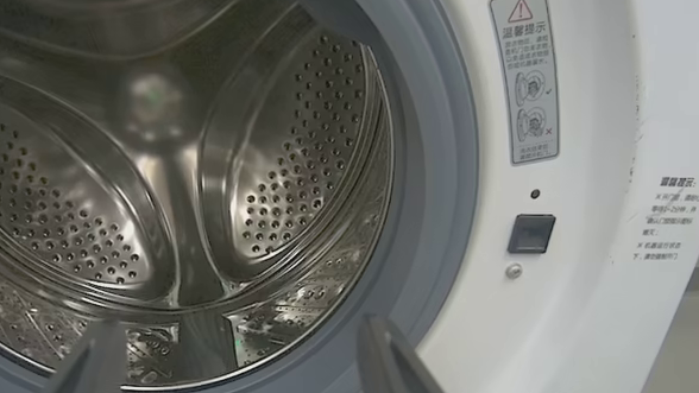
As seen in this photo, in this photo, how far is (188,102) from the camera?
567 millimetres

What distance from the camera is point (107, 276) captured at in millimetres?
608

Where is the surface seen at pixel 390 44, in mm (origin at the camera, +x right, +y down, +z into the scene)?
(17, -66, 269)

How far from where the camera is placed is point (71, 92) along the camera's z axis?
528mm

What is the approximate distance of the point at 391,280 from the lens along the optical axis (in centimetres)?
32.8

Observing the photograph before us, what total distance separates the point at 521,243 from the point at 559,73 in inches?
3.50

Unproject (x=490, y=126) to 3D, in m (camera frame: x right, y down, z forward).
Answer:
(0.066, -0.033, 0.300)

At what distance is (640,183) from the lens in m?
0.31

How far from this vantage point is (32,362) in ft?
1.12

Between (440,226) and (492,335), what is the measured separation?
84 mm

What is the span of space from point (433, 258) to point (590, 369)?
12.1 centimetres

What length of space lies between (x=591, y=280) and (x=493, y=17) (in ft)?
0.49

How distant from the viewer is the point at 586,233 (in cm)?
33.1

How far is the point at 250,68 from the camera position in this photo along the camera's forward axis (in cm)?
55.6

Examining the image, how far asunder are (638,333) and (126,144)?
0.47 m

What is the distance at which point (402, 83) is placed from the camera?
0.28 m

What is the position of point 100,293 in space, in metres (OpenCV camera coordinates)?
(-0.270, 0.107, 0.595)

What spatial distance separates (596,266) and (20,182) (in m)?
0.49
